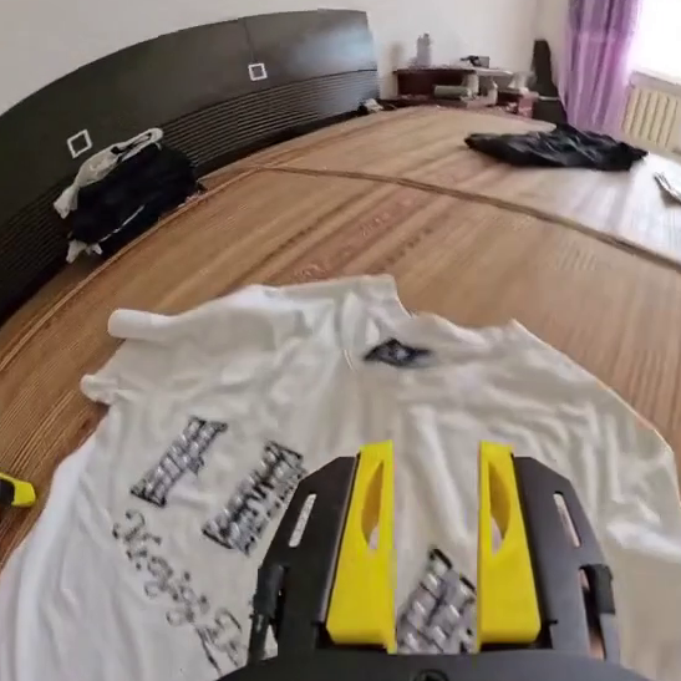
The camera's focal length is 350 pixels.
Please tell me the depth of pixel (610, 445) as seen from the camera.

I'd estimate 22.0 cm.

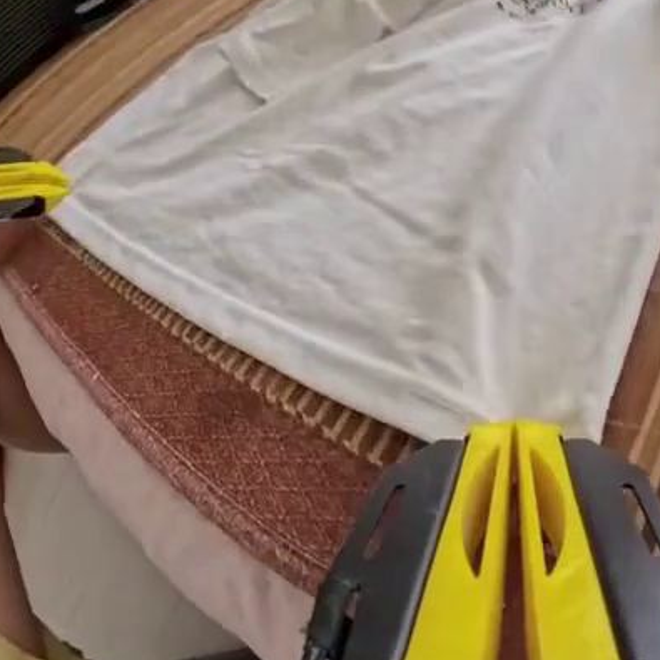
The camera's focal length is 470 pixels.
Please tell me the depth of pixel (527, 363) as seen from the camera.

I'd estimate 20.2 cm.

